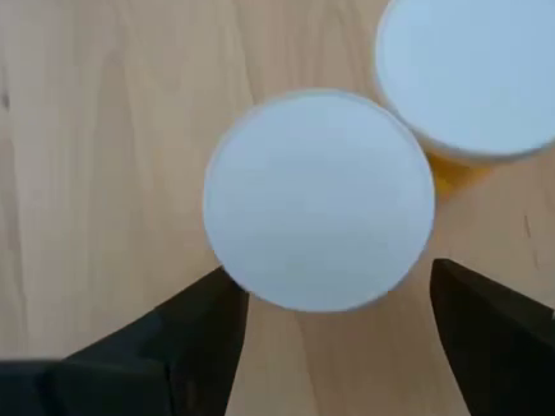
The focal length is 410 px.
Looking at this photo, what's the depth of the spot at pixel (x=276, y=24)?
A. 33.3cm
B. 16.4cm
B
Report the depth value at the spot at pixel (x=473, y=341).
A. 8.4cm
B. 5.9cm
A
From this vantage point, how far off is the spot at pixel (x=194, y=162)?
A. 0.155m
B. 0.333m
A
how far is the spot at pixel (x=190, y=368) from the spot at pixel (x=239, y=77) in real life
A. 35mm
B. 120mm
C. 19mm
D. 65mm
B
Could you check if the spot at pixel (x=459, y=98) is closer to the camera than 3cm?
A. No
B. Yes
A
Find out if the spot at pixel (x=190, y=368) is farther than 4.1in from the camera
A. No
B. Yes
A
